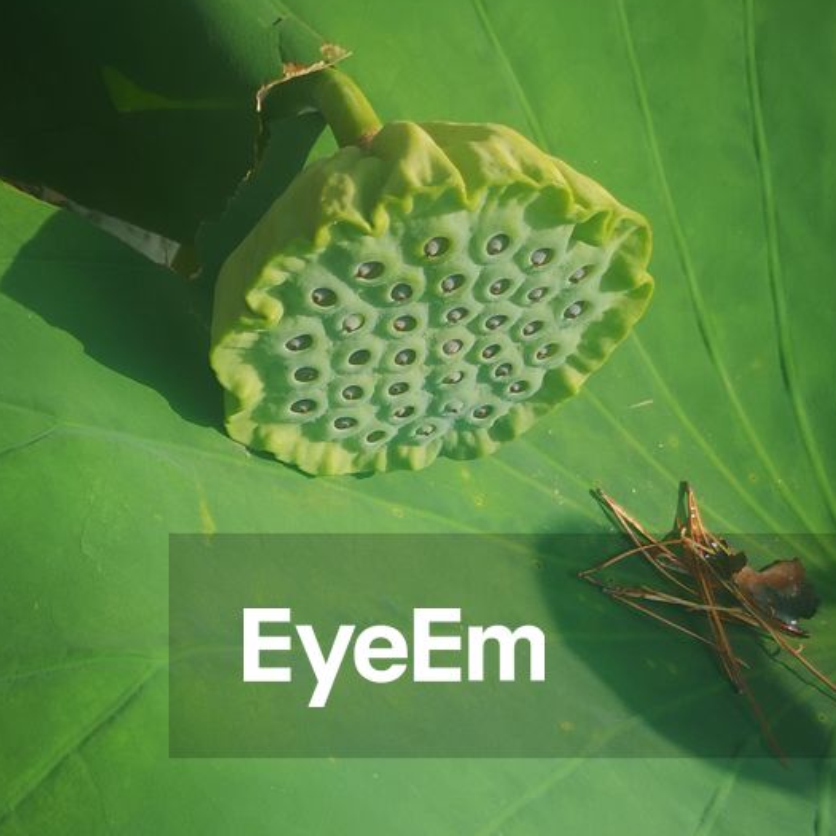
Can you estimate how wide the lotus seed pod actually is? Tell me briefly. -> Around 100 millimetres, I'd say.
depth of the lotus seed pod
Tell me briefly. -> 434 millimetres or so.
